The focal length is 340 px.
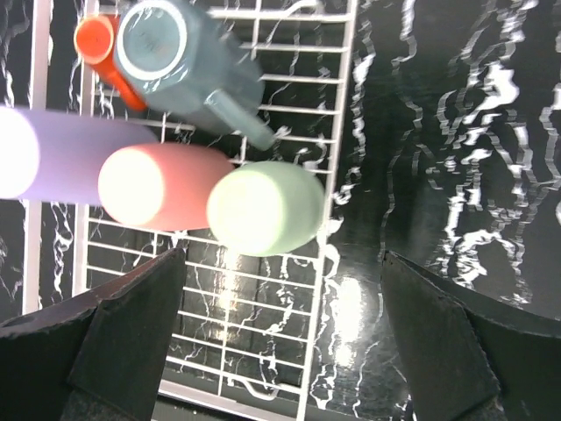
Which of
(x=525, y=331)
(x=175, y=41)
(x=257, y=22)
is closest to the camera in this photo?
(x=525, y=331)

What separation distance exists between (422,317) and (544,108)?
12.01 inches

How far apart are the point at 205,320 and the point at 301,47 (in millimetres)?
311

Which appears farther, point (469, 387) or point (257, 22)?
point (257, 22)

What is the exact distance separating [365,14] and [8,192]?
0.333 metres

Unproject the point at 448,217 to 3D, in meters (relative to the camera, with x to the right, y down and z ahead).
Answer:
(0.158, 0.004, 0.328)

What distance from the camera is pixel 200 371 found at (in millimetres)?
394

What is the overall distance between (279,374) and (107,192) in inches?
10.50

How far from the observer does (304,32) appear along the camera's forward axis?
34.3 centimetres

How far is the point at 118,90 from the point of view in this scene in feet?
1.001

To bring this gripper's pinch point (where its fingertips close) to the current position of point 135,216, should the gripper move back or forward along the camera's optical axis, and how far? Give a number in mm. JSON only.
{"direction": "forward", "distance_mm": 78}

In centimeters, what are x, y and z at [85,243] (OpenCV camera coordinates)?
(-23.2, 3.4, 39.8)

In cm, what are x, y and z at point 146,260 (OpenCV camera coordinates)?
(-16.0, 5.3, 40.0)

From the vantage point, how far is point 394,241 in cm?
34.0

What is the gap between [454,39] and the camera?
1.033 feet

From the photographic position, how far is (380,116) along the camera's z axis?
33.4 cm

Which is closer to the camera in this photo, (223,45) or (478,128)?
(223,45)

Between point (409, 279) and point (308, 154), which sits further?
point (308, 154)

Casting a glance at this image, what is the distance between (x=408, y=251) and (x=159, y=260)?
0.886 ft

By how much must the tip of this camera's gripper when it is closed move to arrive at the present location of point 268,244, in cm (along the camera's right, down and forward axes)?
(-0.8, -0.1, 6.2)

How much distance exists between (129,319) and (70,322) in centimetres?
2.5

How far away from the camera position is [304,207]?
0.777 feet

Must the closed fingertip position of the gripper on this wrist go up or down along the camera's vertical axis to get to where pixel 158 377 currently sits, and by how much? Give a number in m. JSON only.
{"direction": "down", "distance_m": 0.038}

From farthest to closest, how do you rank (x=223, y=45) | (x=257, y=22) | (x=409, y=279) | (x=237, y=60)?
(x=257, y=22)
(x=237, y=60)
(x=223, y=45)
(x=409, y=279)

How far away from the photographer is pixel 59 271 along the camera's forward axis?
0.428 metres

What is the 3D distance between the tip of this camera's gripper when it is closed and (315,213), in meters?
0.114

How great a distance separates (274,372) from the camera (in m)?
0.377
